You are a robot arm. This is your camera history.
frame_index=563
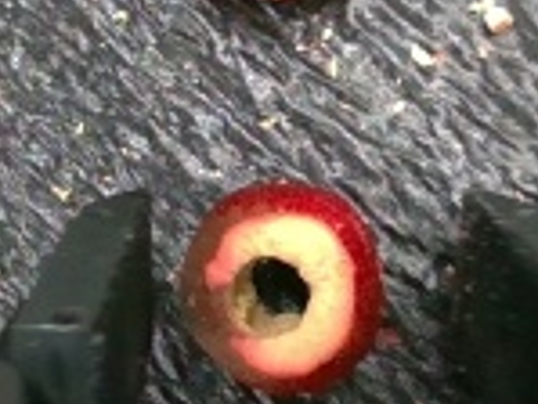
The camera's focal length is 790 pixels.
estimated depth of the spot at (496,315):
3.5 in.
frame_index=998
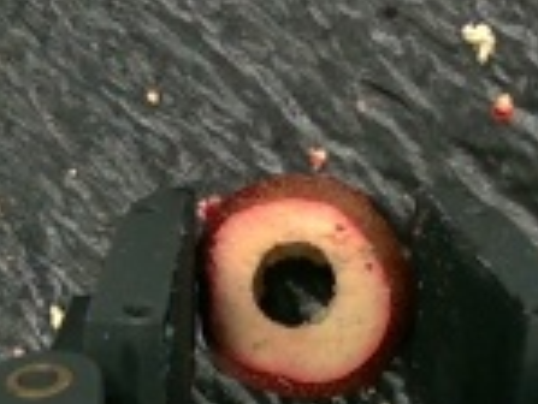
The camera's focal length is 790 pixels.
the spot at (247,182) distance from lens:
4.8 in.
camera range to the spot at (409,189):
4.6 in.
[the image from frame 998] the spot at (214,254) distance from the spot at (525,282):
1.3 in.
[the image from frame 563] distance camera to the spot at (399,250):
4.7 in.
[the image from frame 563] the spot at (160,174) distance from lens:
4.9 in.
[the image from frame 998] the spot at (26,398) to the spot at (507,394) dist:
1.7 in.
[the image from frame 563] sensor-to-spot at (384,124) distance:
4.8 in.
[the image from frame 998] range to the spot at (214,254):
3.4 in.
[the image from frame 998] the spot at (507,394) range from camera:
2.9 in.
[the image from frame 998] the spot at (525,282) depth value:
2.9 in.
